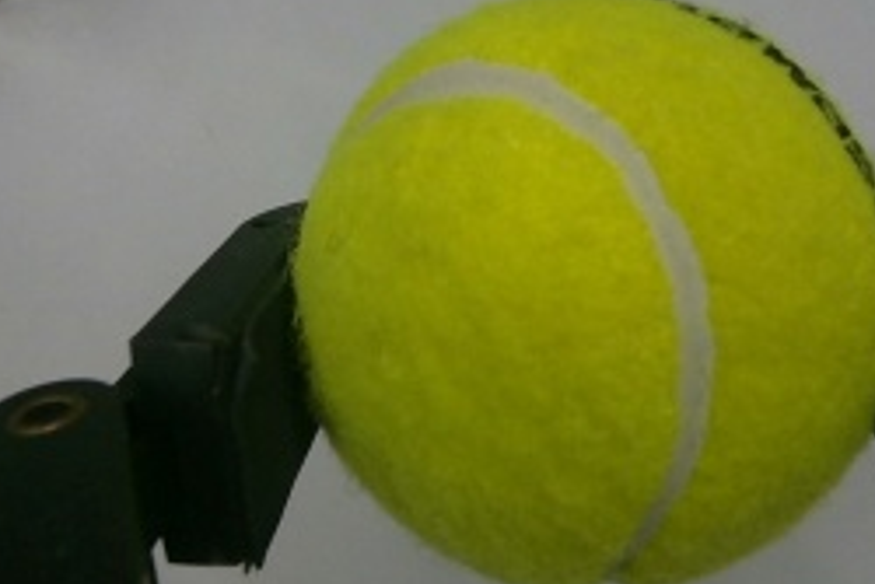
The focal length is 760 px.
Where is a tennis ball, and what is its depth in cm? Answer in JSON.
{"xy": [596, 267], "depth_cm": 6.2}
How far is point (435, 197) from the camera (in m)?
0.07
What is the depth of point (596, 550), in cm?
6.6
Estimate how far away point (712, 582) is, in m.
0.18
